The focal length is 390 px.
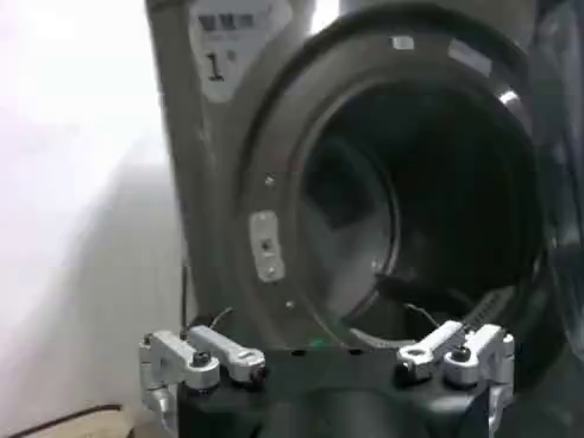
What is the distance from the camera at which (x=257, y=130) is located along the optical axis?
0.478 metres

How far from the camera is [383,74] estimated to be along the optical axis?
1.770 feet

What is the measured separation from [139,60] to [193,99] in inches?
38.22

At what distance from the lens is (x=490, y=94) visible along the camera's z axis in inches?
23.29

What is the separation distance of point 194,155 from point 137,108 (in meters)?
0.929

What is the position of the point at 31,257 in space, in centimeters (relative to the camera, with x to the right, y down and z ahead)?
(-78.6, 11.7, 119.3)

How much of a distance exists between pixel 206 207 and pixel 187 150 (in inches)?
2.85

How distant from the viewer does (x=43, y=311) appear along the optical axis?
1195 millimetres

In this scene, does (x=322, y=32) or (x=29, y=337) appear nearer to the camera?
(x=322, y=32)

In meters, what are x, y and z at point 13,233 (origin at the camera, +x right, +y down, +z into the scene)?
(-0.833, 0.045, 1.185)

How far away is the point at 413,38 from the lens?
0.548m

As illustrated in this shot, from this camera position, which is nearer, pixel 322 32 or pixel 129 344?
pixel 322 32

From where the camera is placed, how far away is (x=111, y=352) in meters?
1.236

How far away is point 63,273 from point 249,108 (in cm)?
103.0

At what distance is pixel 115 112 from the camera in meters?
1.260

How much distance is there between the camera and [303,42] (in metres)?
0.482

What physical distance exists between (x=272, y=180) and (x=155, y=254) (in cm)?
89.6

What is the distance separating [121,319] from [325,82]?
3.479 feet

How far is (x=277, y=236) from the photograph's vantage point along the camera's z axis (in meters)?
0.501

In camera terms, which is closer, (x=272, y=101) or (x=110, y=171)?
(x=272, y=101)

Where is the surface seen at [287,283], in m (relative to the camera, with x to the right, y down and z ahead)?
(-0.006, 0.083, 0.504)
